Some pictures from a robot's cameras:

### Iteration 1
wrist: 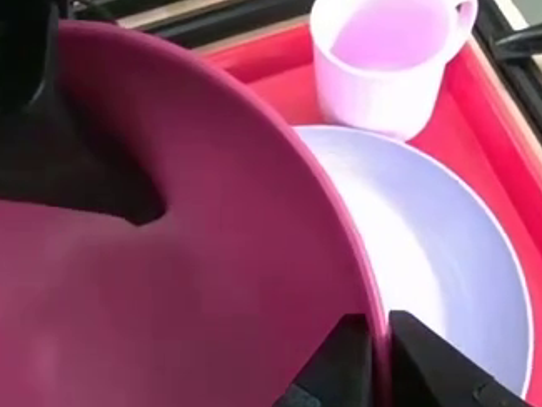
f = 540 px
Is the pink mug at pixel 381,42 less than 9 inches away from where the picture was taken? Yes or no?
No.

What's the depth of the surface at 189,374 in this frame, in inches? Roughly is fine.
6

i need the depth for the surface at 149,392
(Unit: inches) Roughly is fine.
6


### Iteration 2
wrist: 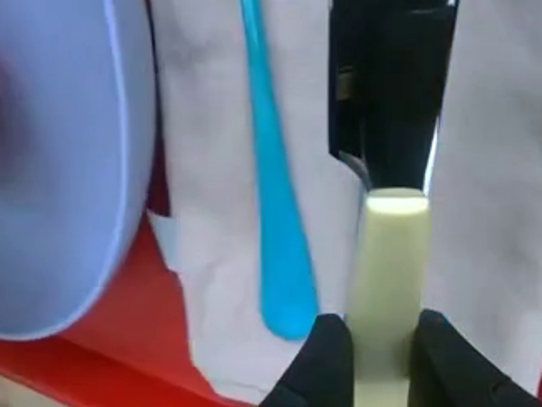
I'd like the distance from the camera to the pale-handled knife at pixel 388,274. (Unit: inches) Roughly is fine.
4

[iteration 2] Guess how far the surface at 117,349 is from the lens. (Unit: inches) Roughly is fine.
10

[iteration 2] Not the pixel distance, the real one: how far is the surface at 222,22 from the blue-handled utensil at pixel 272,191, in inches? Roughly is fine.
2

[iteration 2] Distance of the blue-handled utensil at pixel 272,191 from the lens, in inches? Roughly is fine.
6

